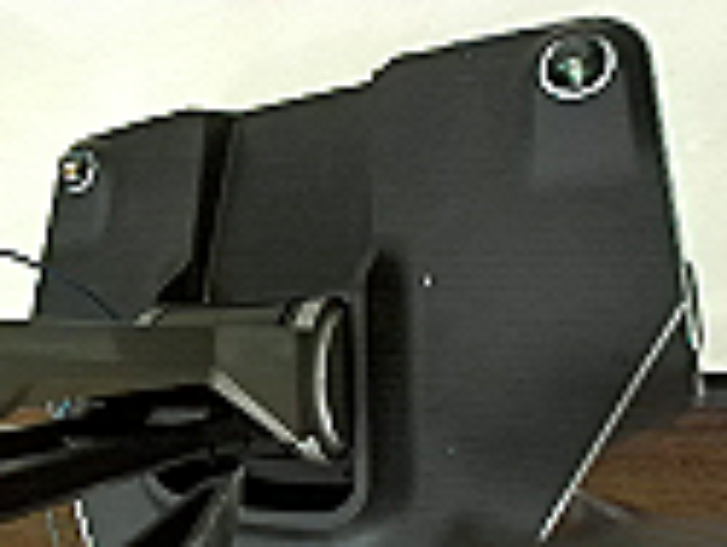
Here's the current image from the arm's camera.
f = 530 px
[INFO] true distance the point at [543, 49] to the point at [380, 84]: 139 mm
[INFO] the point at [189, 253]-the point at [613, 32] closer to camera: The point at [613, 32]
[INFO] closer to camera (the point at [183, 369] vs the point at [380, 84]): The point at [183, 369]
